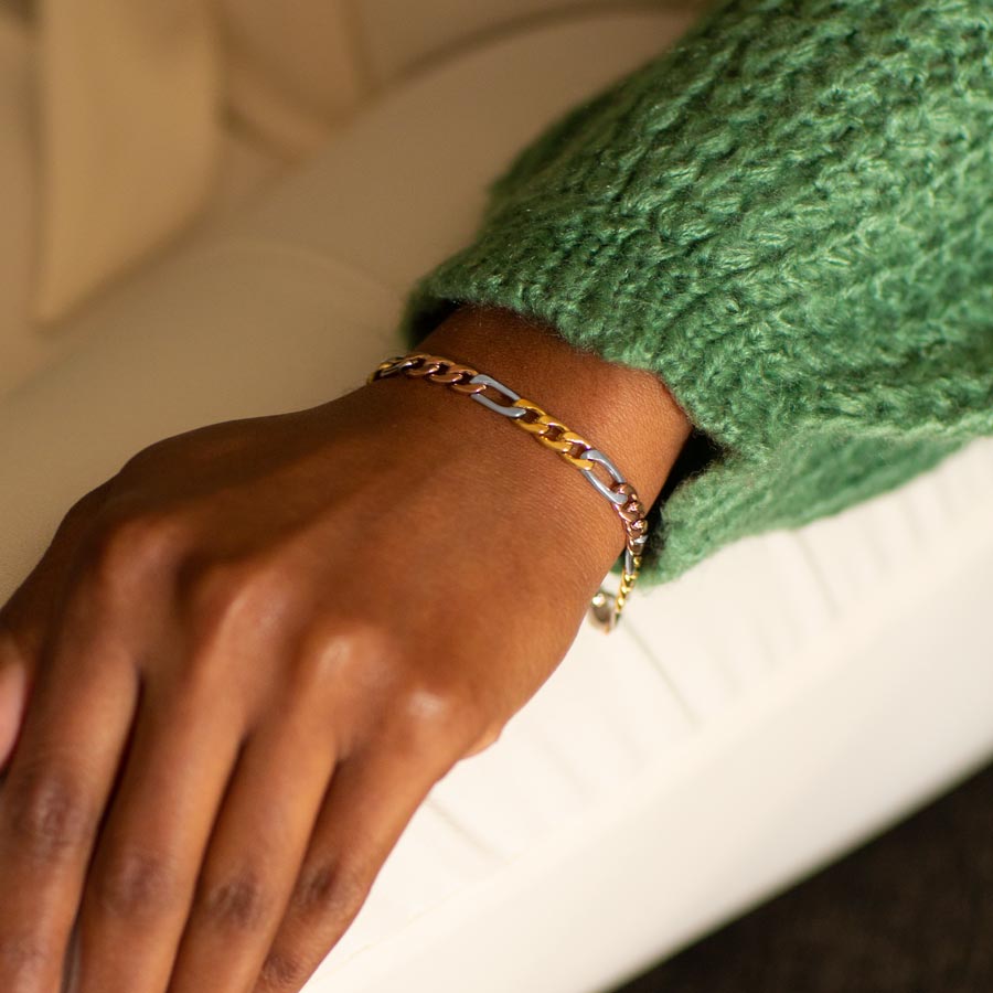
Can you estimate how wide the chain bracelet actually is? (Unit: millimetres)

5 mm

